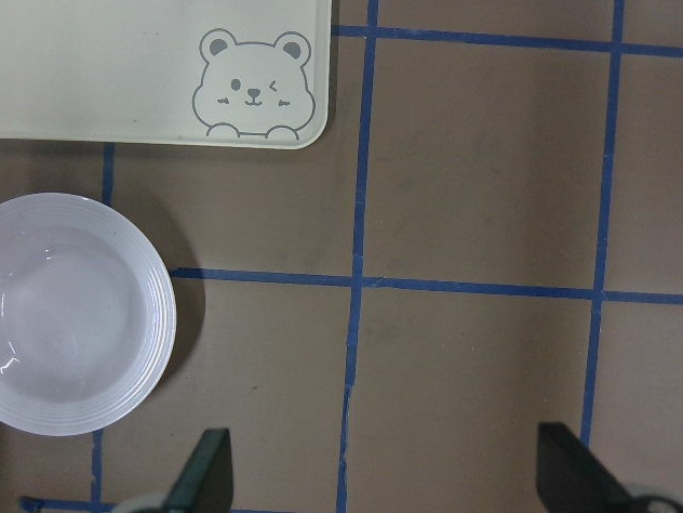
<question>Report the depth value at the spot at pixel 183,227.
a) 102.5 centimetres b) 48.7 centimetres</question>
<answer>b)</answer>
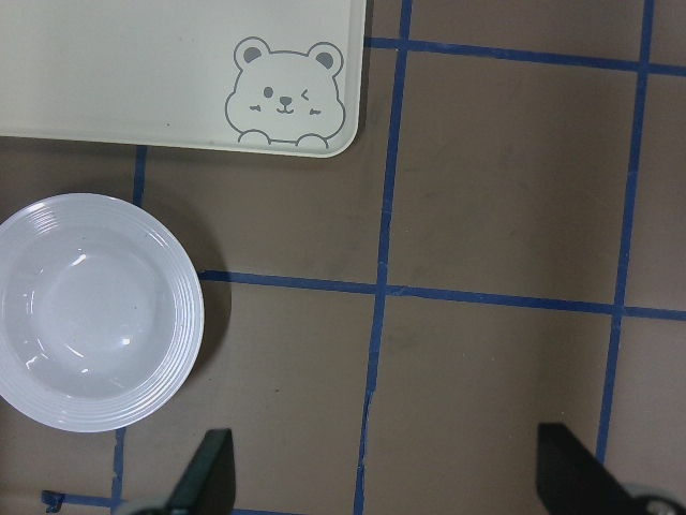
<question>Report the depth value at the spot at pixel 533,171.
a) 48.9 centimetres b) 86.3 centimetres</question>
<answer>a)</answer>
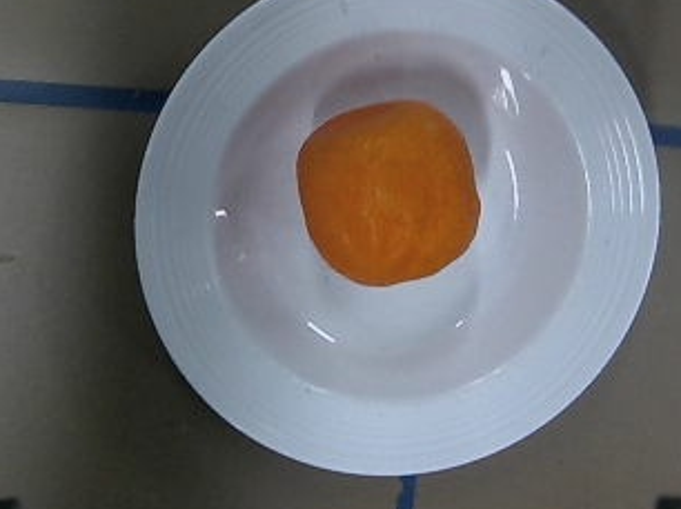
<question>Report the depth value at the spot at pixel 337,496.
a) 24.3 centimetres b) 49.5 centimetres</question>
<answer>b)</answer>
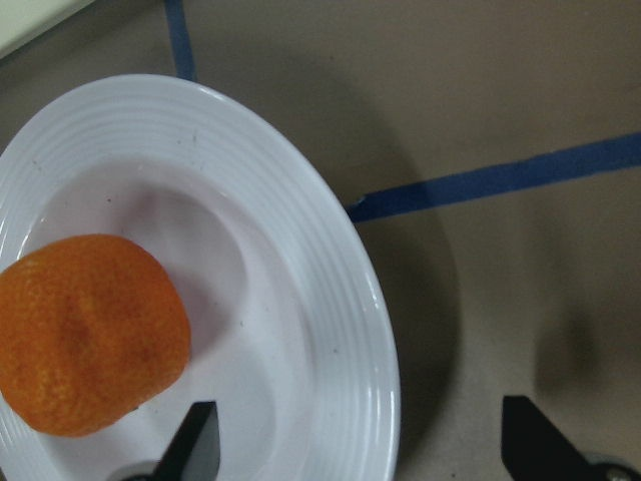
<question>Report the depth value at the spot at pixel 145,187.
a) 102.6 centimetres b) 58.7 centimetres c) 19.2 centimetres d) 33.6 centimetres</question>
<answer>c)</answer>
